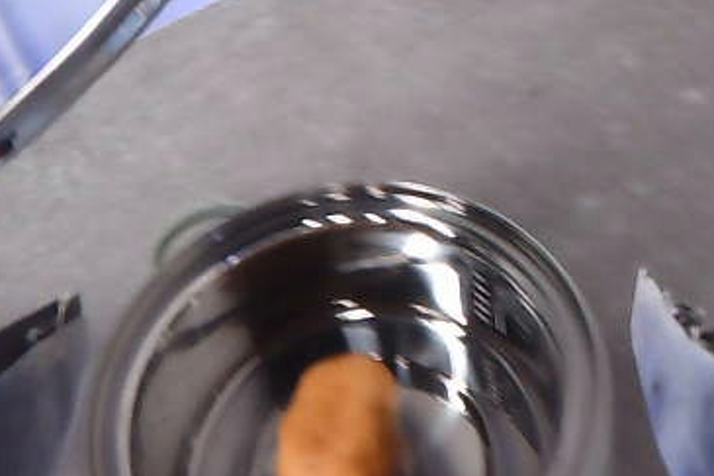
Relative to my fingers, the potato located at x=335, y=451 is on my left.
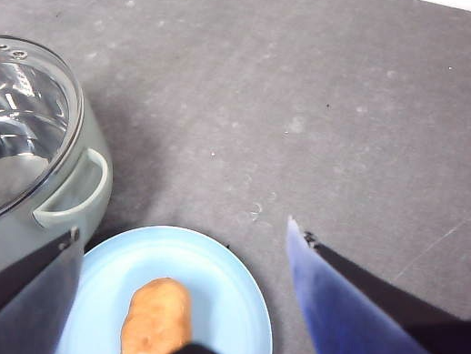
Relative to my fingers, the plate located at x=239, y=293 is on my right.
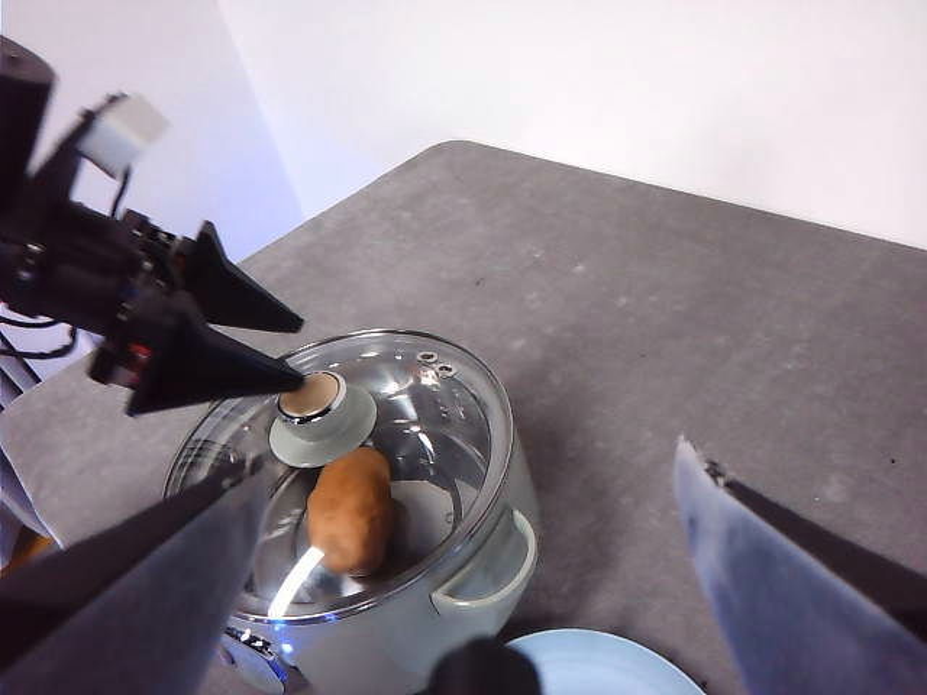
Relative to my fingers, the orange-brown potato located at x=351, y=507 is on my left.
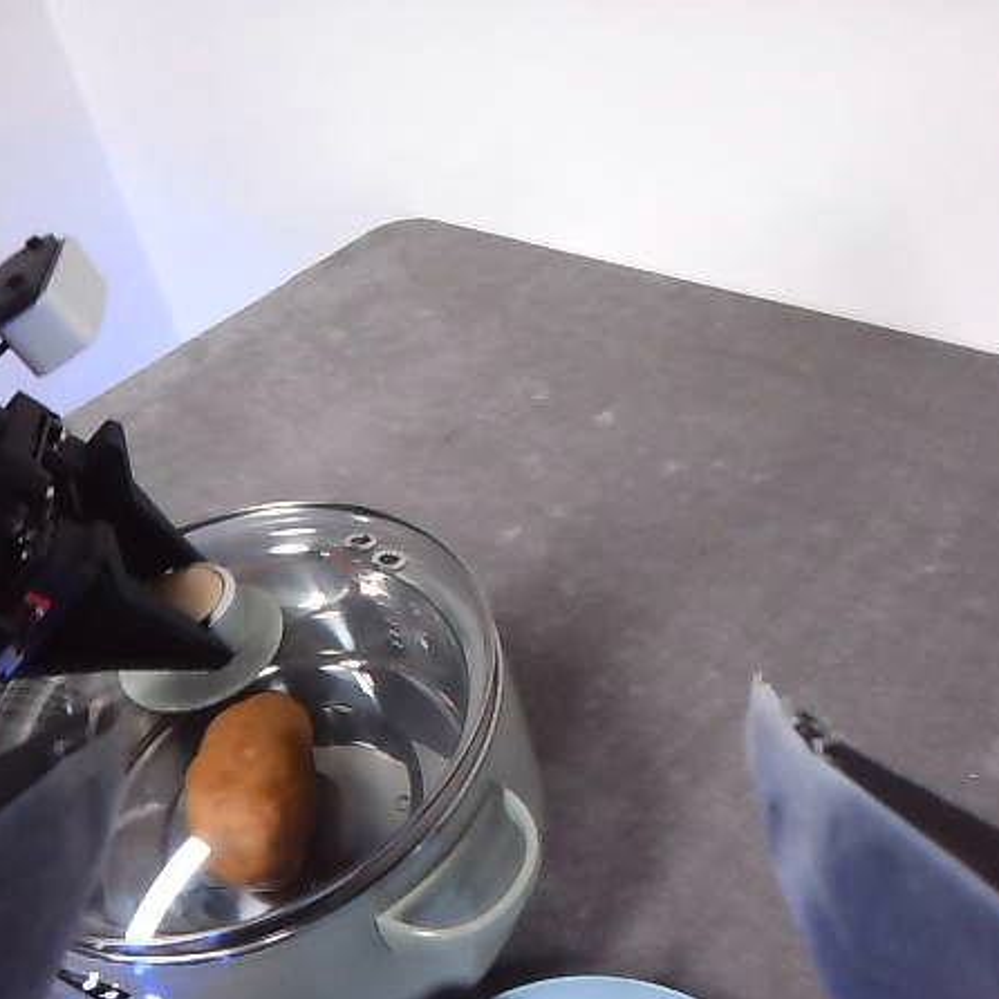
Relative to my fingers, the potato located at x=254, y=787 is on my left.
